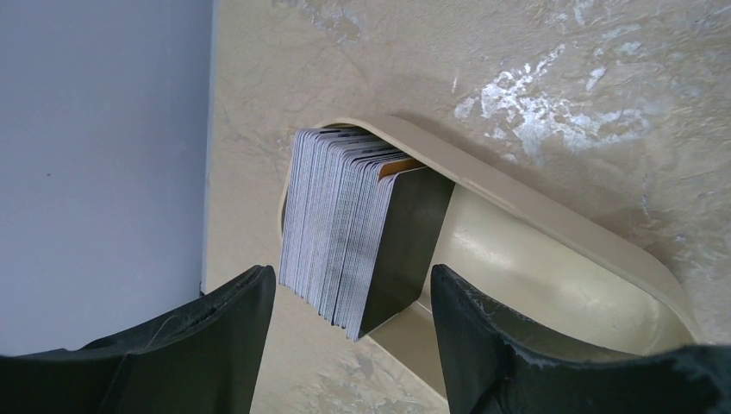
[INFO] range to the surface at (129, 341) (centimeters): 7.0
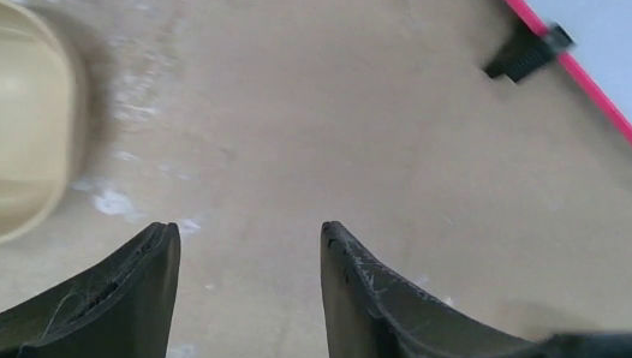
[INFO] range to the surface at (544, 318) (centimeters): 31.9
